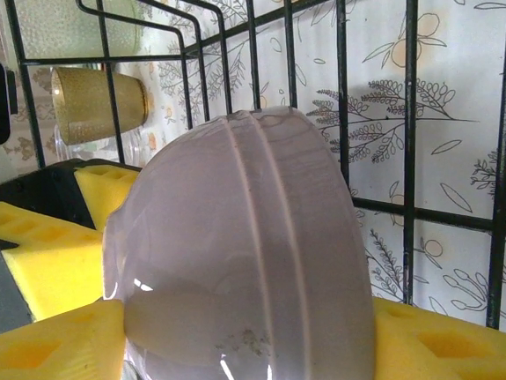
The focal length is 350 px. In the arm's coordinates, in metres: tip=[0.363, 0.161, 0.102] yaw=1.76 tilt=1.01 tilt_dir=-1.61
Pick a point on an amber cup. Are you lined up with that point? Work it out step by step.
Amber cup: pixel (99, 104)
Spot straight below the gripper: (238, 314)
Error right in the picture ≈ -0.268 m
Error up in the picture ≈ 0.053 m
Picture right, in the arm's axes = (cos(yaw), sin(yaw)) = (cos(1.76), sin(1.76)) = (-0.188, 0.982)
Picture up, in the arm's axes = (-sin(yaw), cos(yaw)) = (-0.982, -0.188)
Move = error right · picture right + error up · picture up = -0.268 · (-0.188, 0.982) + 0.053 · (-0.982, -0.188) = (-0.002, -0.273) m
New position = tip + move = (0.363, 0.161) + (-0.002, -0.273) = (0.361, -0.112) m
Distance to move = √((-0.002)² + (-0.273)²) = 0.273 m
Lined up (within 0.02 m)? 0.273 ≥ 0.02, so no
